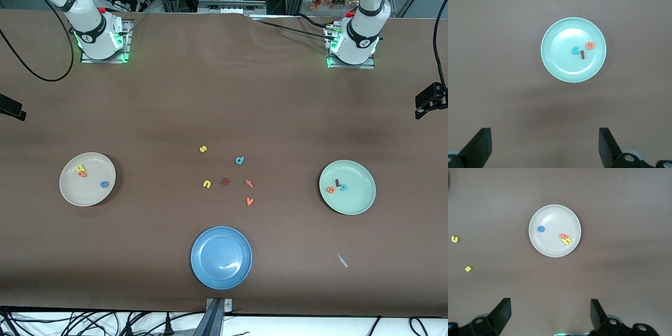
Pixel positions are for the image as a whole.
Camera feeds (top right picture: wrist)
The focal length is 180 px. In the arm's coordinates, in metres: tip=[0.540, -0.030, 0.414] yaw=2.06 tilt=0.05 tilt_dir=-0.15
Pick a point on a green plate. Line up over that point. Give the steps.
Green plate: at (560, 61)
Spot straight below the gripper: (558, 65)
Gap right in the picture ≈ 0.006 m
Gap up in the picture ≈ 0.013 m
Picture right, in the arm's axes = (cos(yaw), sin(yaw)) = (cos(2.06), sin(2.06)) = (-0.470, 0.883)
Picture up, in the arm's axes = (-sin(yaw), cos(yaw)) = (-0.883, -0.470)
Move = gap right · picture right + gap up · picture up = 0.006 · (-0.470, 0.883) + 0.013 · (-0.883, -0.470) = (-0.014, -0.001) m
New position = tip + move = (0.540, -0.030) + (-0.014, -0.001) = (0.526, -0.031) m
Length of the move = √((-0.014)² + (-0.001)²) = 0.014 m
Lined up to begin with (within 0.02 m)? 0.014 < 0.02, so yes
